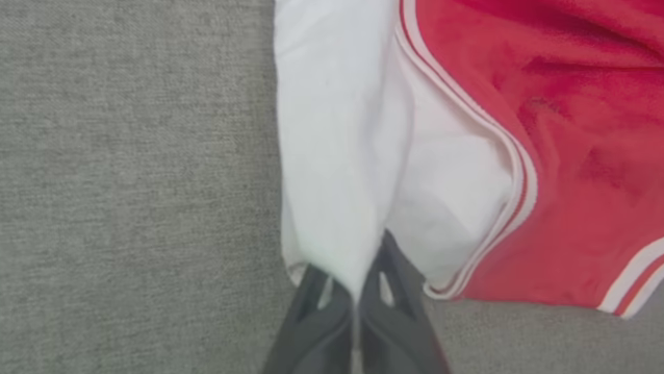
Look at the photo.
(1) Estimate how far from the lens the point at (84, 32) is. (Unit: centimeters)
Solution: That's 16.5cm.
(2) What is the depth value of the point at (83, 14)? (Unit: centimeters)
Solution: About 16.6cm from the camera.
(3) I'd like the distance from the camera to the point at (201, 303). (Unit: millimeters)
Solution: It's roughly 160mm from the lens.
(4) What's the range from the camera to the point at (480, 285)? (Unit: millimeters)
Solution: Depth: 187mm.
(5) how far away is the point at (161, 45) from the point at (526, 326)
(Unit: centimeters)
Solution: 17.1cm or so.
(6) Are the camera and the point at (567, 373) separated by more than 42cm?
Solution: No
